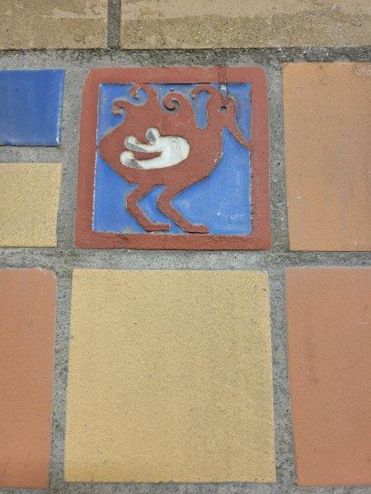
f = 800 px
Operator: The terracotta tile border — depth? [cm] Just the number.
Robot: 40.6
Operator: I'd like the distance from the camera to the red clay relief. [cm] Just the number.
Robot: 41.3
Operator: Please tell me the depth of the decorative ceramic tile @ (170,377) as seen from the camera. [cm] Just the number.
Robot: 39.3
Operator: How far apart are the decorative ceramic tile @ (170,377) and the spot at (100,254) in real space, point to point? [cm] Just the number.
Robot: 7.1
Operator: Give the depth of the spot at (100,254) relative to the camera. [cm] Just the number.
Robot: 40.6
Operator: How far into the scene is the spot at (61,180), counting from the camera? [cm] Just the number.
Robot: 41.5
Operator: How far does the spot at (35,400) lie from the point of view of this shot? [cm] Just the number.
Robot: 39.3
